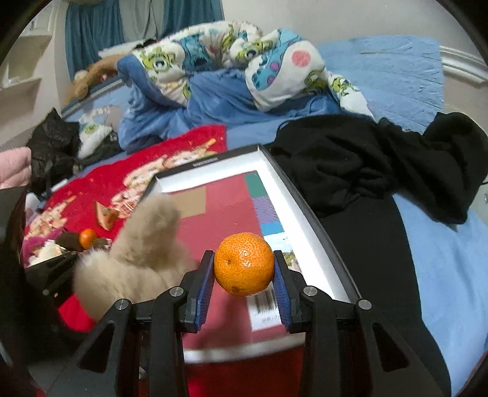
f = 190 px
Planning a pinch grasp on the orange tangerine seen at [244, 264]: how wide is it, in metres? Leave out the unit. 0.035
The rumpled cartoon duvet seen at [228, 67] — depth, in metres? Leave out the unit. 0.845
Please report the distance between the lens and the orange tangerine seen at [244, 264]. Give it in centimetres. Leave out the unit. 9.7
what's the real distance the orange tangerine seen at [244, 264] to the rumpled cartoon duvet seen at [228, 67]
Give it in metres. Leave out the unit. 1.111
